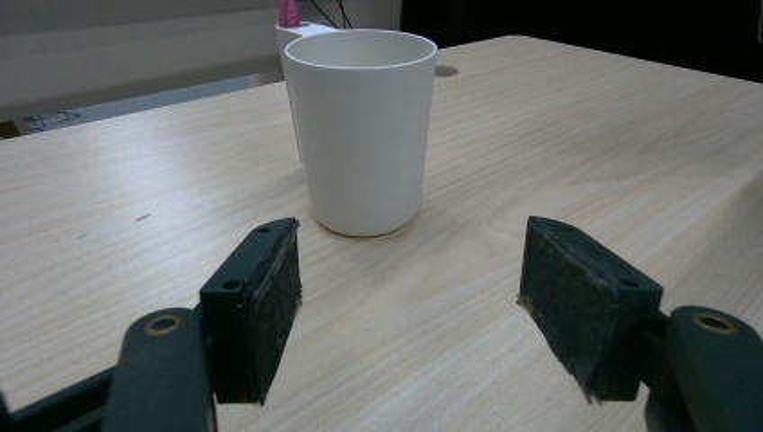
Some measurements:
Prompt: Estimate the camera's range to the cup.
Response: 18 centimetres

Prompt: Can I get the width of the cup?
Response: 7 centimetres

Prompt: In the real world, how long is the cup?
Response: 12 centimetres

